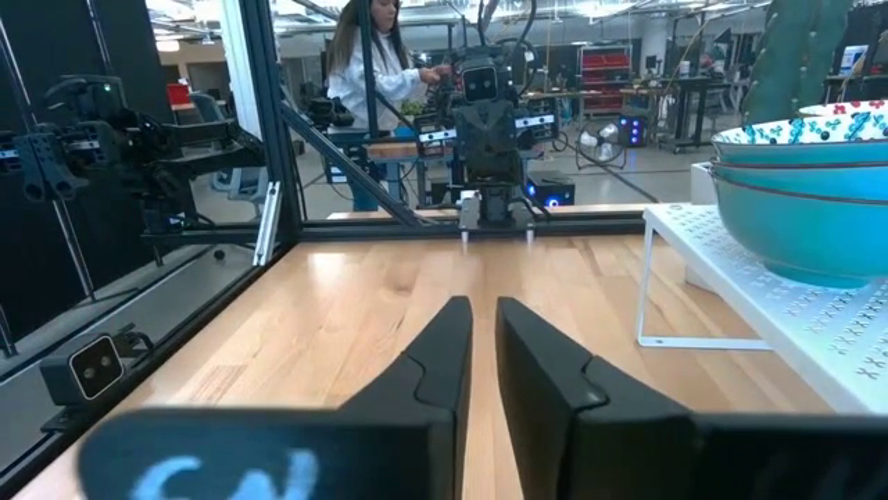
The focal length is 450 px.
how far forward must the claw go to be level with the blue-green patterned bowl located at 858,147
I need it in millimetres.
106 millimetres
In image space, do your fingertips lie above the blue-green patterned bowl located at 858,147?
No
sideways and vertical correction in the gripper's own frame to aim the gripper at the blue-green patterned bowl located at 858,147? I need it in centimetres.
Right: 17.3 centimetres; up: 2.8 centimetres
